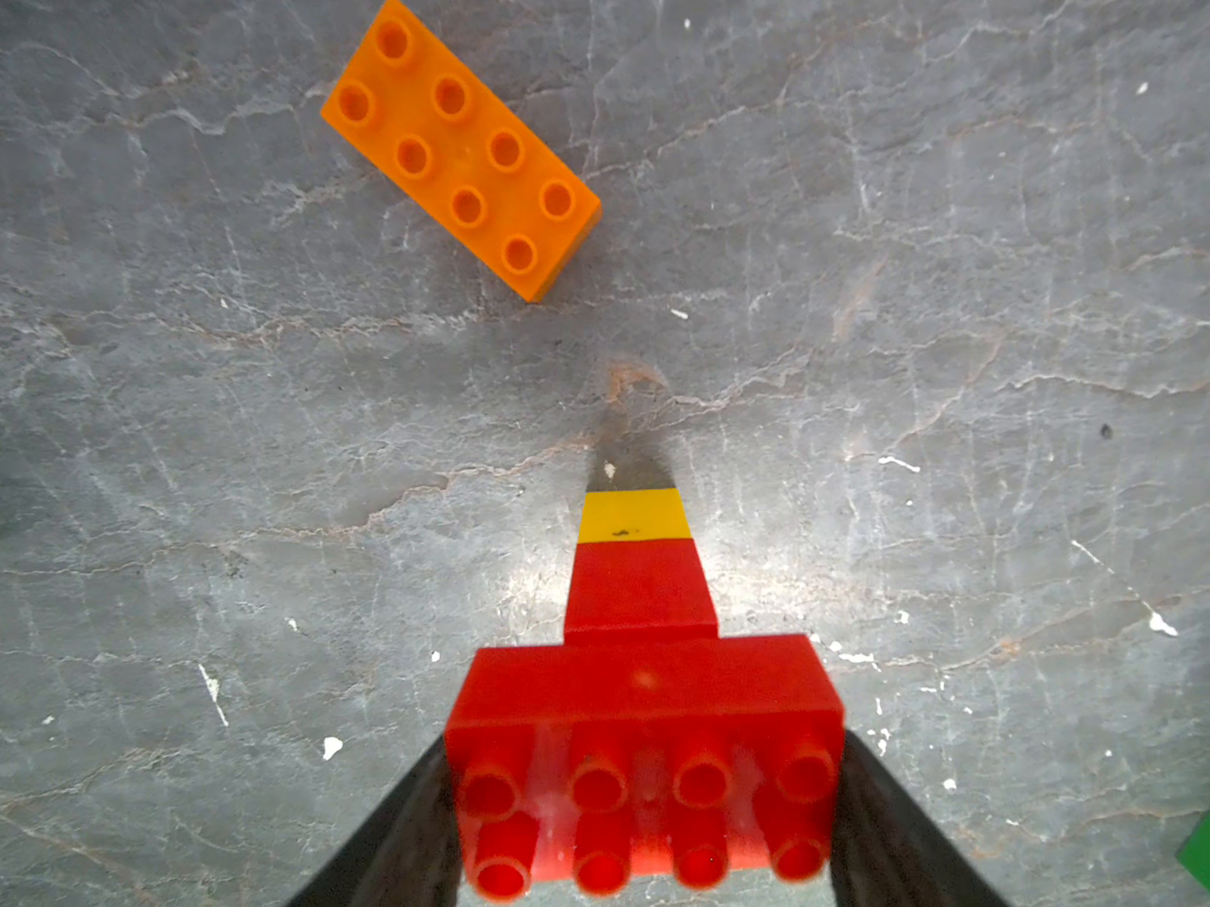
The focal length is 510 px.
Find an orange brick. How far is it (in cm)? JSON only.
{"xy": [410, 105], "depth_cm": 12.4}
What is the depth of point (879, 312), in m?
0.162
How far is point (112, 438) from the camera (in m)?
0.158
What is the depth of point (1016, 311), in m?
0.165
